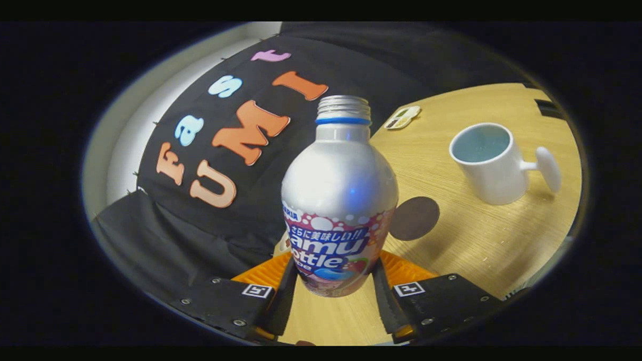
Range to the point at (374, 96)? Around 73.9 cm.
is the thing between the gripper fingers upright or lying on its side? upright
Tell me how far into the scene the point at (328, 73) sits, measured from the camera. 69.6 cm from the camera.
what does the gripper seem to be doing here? it's gripping a metal bottle over a wooden table, maybe to pick it up or set it down.
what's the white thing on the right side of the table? a mug with a handle
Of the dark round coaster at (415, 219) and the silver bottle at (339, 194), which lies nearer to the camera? Should be the silver bottle.
